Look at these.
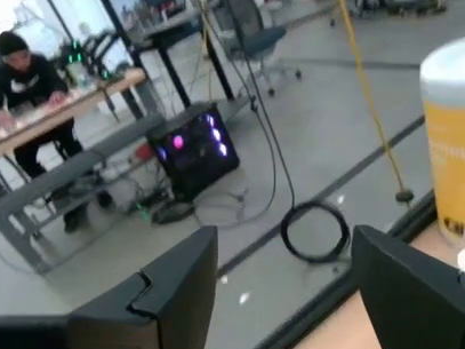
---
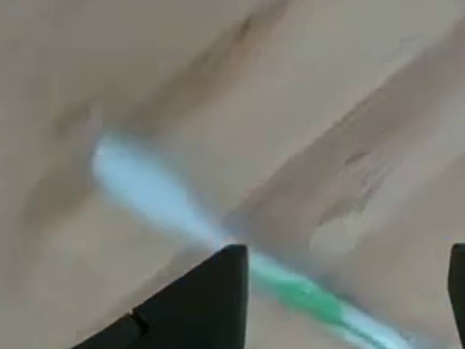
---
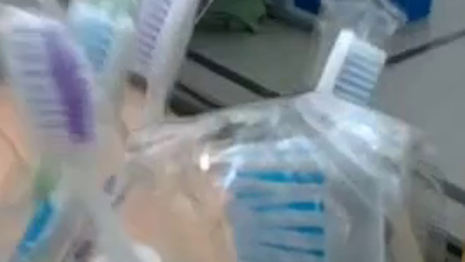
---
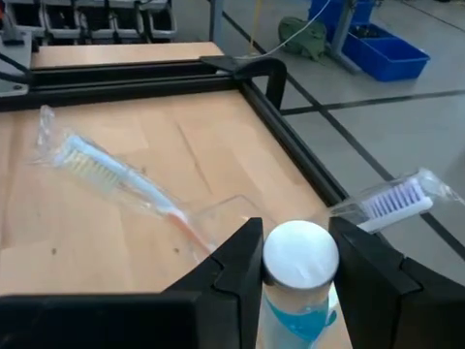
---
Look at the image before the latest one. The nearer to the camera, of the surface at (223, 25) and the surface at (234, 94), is the surface at (234, 94).
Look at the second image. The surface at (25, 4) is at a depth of 0.14 m.
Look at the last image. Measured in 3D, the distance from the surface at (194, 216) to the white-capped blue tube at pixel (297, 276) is 0.24 m.
